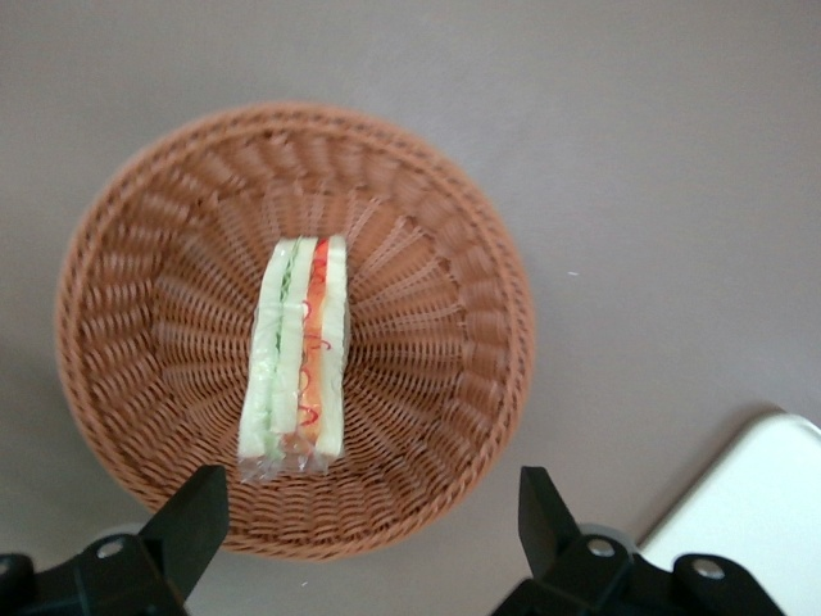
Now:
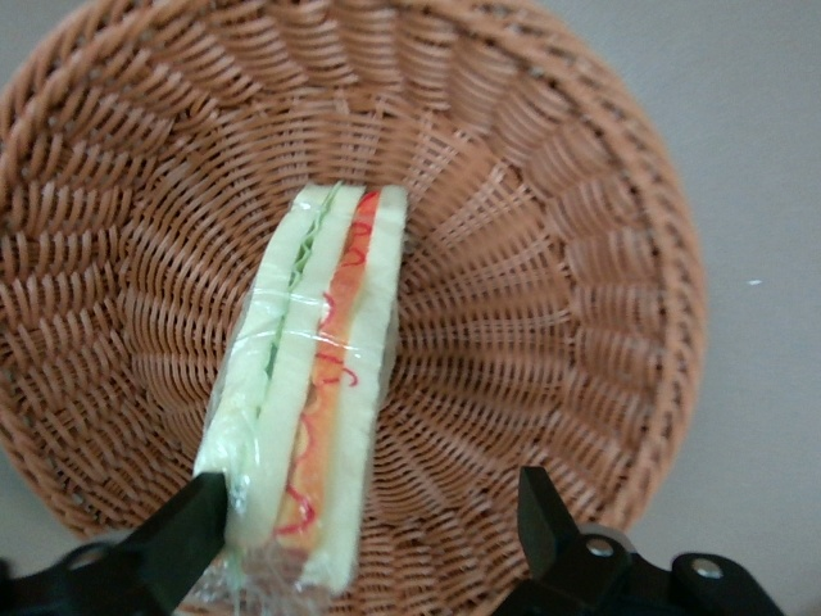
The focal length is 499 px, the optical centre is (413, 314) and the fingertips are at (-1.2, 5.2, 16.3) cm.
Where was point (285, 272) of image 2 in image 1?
[277, 292]
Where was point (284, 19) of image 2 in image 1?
[261, 146]
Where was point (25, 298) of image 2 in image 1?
[97, 331]
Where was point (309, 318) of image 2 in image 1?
[297, 316]
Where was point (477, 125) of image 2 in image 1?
[383, 194]
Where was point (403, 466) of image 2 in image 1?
[363, 425]
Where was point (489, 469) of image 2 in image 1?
[422, 420]
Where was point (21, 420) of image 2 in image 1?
[98, 414]
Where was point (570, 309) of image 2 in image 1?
[459, 303]
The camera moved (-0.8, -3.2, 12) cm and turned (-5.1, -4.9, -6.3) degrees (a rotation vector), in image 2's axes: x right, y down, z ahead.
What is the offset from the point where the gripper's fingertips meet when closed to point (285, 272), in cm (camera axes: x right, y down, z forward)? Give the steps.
Same point in image 1: (277, 292)
Lens distortion: too large to triangulate
Estimated depth ≈ 17.0 cm
Right of the camera = (x - centre x) * depth / focal length = (285 - 413) * 17.0 / 499 = -4.4 cm
Down from the camera = (y - centre y) * depth / focal length = (272 - 314) * 17.0 / 499 = -1.4 cm
Offset = (right, down, depth) - fingertips = (-4.4, -1.4, 17.0) - (-1.2, 5.2, 16.3) = (-3.2, -6.6, 0.7) cm
If I closed now, would that point be between the fingertips? no
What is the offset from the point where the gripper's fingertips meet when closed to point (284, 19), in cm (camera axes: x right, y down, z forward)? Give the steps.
Same point in image 1: (261, 146)
Lens distortion: small
Without the rotation = (261, 146) rotated by (5.1, 4.9, 6.3) degrees = (324, 85)
Shift in y = 85 - 19 = 66 px
Pixels from centre = 85 - 314 = -229 px
Depth = (focal length * move down - pixels from centre * move ahead) / shift = (499 * (-3.2) - (-229) * 12) / 66 = (-1596.8 - (-2748)) / 66 = 1151.2 / 66 = 17.4 cm
Right of the camera ≈ -4.6 cm
Down from the camera ≈ -10.4 cm
Offset = (right, down, depth) - fingertips = (-4.6, -10.4, 17.4) - (-1.2, 5.2, 16.3) = (-3.4, -15.6, 1.1) cm
If I closed now, would that point be between the fingertips? no
